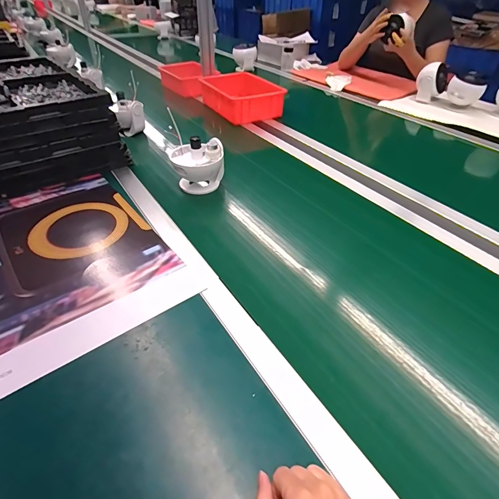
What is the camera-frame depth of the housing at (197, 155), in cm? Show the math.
Edges: (167, 107), (213, 192)
Actual size parallel to the image plane ≈ 22.5 cm
Apparent size = √((213 - 167)² + (192 - 107)²) = 97 px
Focal length ≈ 330 px
Distance from the camera = focal length · actual size / apparent size = 330 · 22.5 / 97 = 76.5 cm
